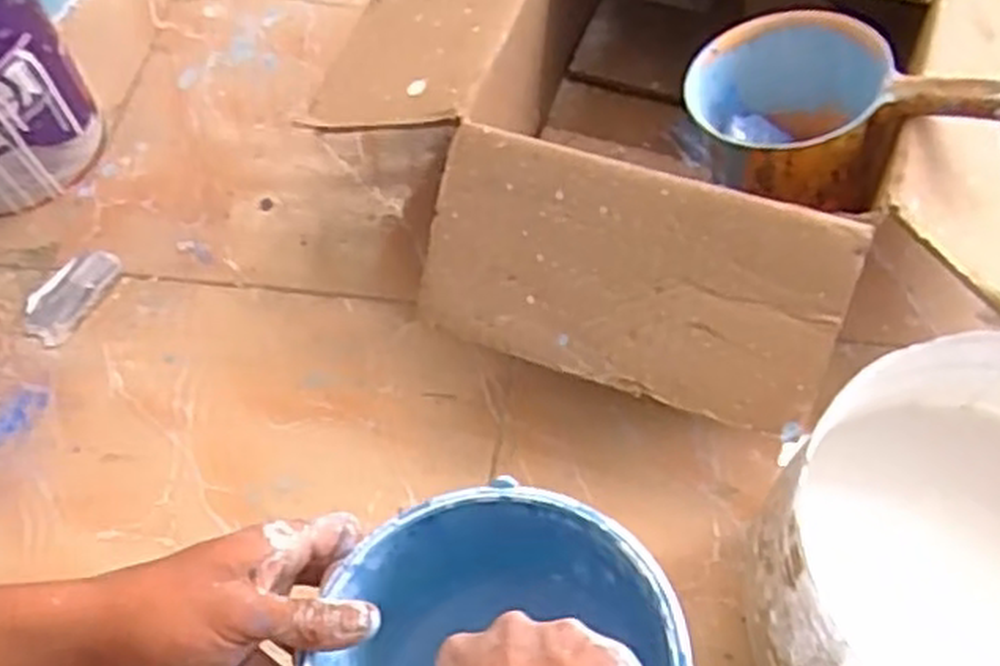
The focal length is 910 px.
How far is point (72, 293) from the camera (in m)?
0.743
